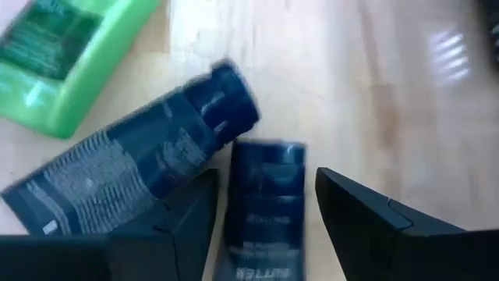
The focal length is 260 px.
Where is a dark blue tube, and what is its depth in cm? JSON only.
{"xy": [101, 183], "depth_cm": 9.3}
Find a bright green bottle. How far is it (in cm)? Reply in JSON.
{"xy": [66, 41], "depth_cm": 8.9}
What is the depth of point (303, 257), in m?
0.090
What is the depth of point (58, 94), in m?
0.087
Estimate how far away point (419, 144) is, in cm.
12.2
